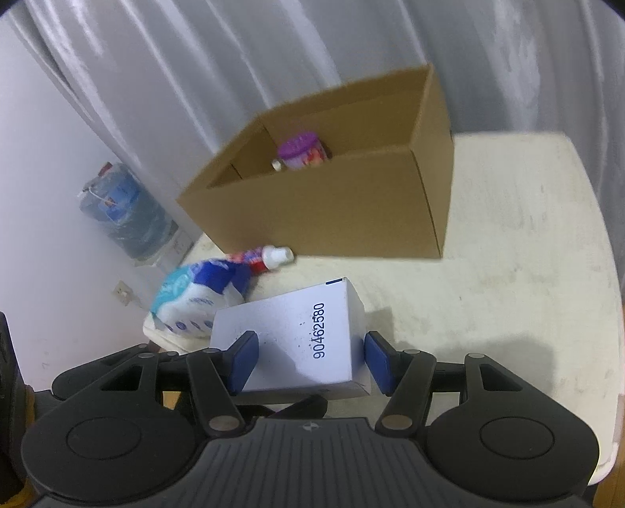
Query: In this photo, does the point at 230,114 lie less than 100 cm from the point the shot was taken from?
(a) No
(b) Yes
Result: b
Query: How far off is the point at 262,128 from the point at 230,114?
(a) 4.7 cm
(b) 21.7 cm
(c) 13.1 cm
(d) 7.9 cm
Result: b
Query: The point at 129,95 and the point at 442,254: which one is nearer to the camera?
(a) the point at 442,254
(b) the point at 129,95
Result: a
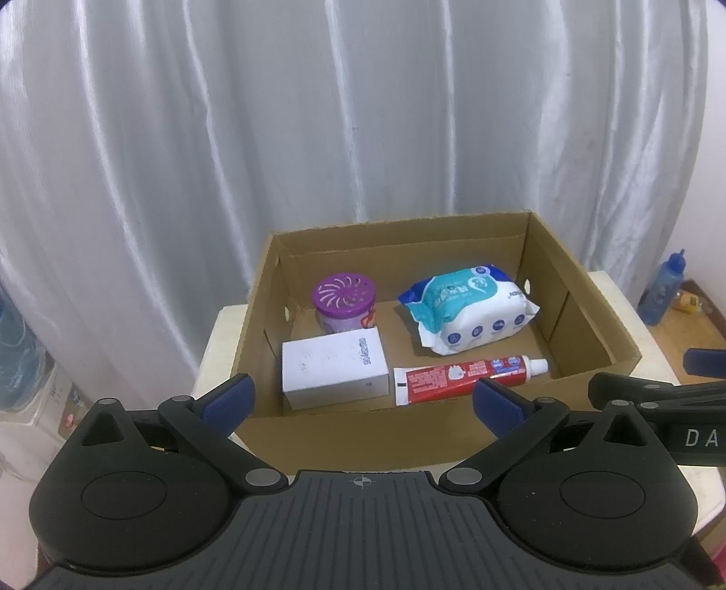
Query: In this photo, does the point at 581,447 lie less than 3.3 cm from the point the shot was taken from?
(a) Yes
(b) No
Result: b
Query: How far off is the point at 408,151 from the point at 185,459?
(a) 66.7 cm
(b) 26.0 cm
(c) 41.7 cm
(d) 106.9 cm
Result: c
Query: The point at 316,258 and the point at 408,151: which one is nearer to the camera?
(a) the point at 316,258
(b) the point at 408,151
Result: a
